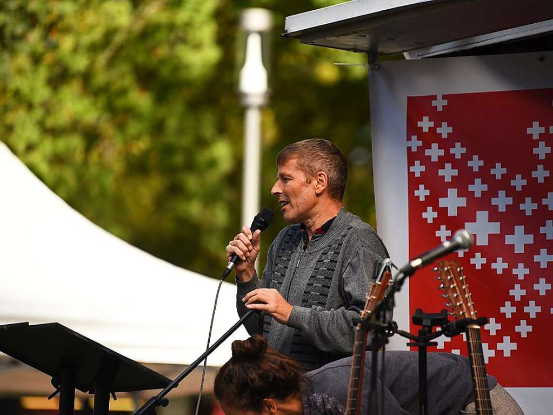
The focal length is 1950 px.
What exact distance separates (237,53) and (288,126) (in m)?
1.00

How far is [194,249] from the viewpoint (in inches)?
844

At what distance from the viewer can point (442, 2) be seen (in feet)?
21.2

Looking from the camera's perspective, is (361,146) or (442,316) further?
(361,146)

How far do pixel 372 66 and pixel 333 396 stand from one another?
7.55 ft

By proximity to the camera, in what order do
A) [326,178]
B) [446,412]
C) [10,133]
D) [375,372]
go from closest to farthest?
1. [375,372]
2. [446,412]
3. [326,178]
4. [10,133]

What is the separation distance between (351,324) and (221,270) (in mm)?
15860

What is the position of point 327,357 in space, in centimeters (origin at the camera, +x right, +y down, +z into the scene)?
(18, 53, 691)

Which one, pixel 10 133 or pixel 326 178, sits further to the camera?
pixel 10 133

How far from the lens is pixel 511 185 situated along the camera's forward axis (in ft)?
25.0

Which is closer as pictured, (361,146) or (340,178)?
(340,178)

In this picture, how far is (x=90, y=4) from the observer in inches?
813

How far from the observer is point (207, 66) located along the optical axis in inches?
822

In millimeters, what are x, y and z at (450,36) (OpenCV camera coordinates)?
(666, -654, 7445)

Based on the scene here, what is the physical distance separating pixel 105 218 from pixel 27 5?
2375mm

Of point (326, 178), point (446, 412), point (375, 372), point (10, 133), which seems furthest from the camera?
point (10, 133)

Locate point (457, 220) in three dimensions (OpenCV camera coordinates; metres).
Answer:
(0.72, 0.05, 7.74)

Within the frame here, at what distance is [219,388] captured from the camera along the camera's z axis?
6.21 meters

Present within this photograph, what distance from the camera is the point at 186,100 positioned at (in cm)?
2122

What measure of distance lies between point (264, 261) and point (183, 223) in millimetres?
1500

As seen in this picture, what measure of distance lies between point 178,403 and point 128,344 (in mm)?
1611

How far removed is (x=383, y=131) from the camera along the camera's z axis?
26.0 ft

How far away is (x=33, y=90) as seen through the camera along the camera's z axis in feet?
64.9
